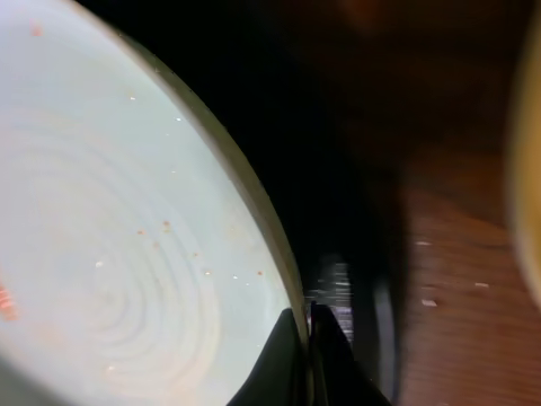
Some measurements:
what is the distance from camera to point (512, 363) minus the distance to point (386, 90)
~2.3 centimetres
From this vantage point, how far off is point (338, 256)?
~12.0 centimetres
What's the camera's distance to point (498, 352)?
~11.9 centimetres
